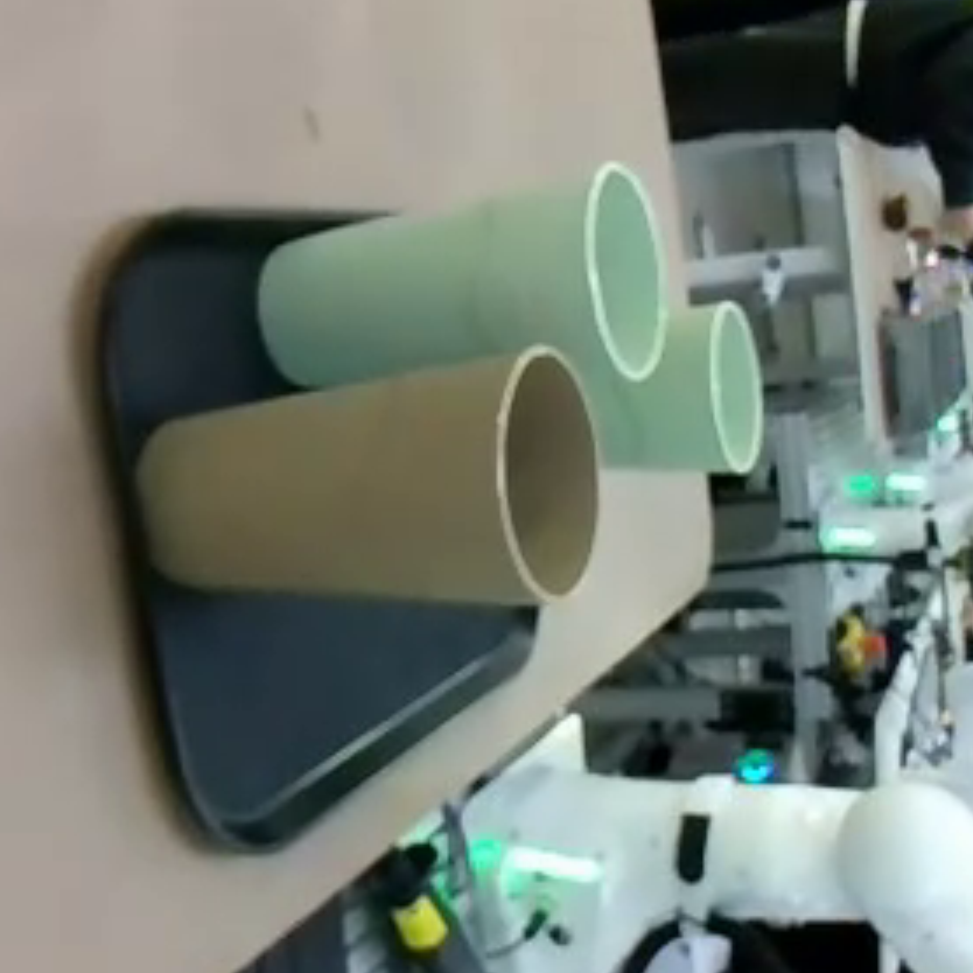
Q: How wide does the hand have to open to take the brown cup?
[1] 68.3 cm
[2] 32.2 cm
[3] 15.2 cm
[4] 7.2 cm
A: 4
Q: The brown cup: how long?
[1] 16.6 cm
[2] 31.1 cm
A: 1
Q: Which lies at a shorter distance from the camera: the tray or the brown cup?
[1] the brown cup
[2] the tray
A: 1
